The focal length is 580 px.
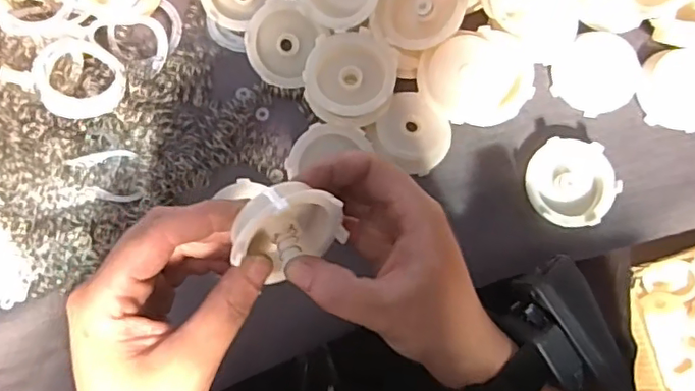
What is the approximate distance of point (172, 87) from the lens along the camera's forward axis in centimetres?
37.5

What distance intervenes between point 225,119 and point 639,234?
274 mm

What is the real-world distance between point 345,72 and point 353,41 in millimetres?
19

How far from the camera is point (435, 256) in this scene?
26.0 centimetres

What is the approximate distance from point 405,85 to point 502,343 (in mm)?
169

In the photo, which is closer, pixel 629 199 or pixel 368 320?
pixel 368 320

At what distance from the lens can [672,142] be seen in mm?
377

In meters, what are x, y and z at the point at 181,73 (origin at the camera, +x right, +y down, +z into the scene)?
(-0.108, -0.079, 0.377)

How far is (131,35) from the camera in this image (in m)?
0.402

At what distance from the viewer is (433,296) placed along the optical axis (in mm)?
257

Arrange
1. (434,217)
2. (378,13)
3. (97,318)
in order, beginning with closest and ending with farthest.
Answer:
1. (97,318)
2. (434,217)
3. (378,13)

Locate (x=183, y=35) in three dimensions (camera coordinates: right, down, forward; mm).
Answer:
(-111, -108, 392)

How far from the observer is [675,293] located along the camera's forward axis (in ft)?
2.560

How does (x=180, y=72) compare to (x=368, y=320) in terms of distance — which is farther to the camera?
(x=180, y=72)

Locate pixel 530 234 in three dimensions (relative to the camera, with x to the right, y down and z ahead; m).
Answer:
(0.115, 0.025, 0.366)

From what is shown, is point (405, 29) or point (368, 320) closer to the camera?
point (368, 320)

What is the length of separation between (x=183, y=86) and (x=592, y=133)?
0.880 feet

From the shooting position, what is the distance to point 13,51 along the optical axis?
382 mm

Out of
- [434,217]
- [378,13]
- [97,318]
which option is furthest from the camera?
[378,13]

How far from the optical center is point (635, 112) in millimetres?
382

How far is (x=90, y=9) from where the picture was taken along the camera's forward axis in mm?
387

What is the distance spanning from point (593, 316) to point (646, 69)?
0.617ft

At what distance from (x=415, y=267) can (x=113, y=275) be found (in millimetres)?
125
